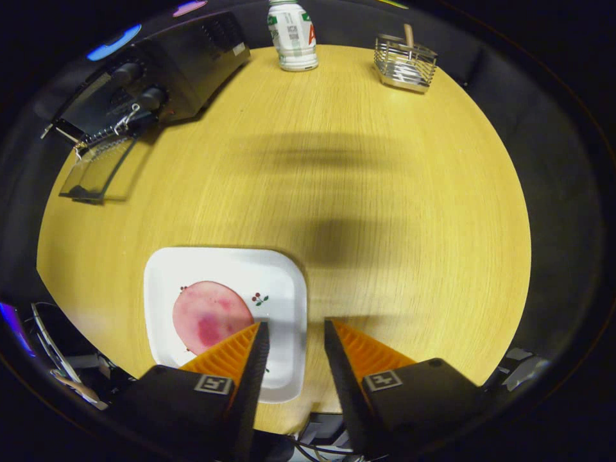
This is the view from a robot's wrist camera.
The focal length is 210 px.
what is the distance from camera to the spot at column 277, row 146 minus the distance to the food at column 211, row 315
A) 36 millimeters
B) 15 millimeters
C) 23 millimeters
A)
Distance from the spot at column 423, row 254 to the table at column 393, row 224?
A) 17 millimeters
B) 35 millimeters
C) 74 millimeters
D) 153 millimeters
B)
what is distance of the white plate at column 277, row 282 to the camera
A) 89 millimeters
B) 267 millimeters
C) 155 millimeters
C)
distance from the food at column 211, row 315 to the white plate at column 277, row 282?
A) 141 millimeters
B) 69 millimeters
B)
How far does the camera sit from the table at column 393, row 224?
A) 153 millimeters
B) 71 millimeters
A)
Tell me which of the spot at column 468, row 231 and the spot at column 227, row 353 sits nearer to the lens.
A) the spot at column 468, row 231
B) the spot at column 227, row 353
B)
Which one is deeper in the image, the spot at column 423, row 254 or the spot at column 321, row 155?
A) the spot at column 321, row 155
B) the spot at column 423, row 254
A)
